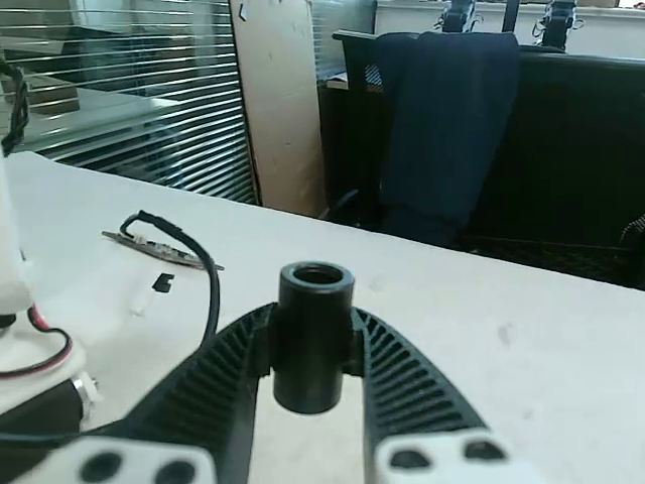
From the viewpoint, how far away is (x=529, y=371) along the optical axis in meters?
0.299

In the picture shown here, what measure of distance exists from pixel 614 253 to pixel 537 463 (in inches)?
24.42

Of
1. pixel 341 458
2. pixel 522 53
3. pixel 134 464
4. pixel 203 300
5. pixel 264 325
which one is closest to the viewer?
pixel 134 464

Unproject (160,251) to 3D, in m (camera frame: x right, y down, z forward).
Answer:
(-0.160, 0.008, 0.425)

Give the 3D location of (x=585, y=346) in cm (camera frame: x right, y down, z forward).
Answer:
(17.9, 7.4, 32.3)

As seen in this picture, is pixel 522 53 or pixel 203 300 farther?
pixel 522 53

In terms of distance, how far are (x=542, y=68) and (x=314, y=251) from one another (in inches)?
15.42

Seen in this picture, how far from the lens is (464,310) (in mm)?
355

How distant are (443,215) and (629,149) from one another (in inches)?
10.38

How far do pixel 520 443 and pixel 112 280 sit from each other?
322 mm

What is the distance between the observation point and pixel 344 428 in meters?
0.257

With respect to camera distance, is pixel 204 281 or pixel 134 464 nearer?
pixel 134 464

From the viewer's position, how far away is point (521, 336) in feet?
1.082

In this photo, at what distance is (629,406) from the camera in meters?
0.276

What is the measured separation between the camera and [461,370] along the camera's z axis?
298mm

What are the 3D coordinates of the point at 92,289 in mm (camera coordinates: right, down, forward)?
(-192, 38, 367)

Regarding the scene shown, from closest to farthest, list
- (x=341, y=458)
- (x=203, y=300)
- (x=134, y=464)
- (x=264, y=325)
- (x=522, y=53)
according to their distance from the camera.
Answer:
1. (x=134, y=464)
2. (x=264, y=325)
3. (x=341, y=458)
4. (x=203, y=300)
5. (x=522, y=53)

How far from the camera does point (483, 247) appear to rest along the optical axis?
2.548 ft

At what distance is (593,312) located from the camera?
35.8cm

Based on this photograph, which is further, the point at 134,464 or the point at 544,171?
the point at 544,171

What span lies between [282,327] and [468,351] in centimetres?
22.4

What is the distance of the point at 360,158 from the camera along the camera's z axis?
77.6cm

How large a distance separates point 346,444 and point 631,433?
0.164 metres
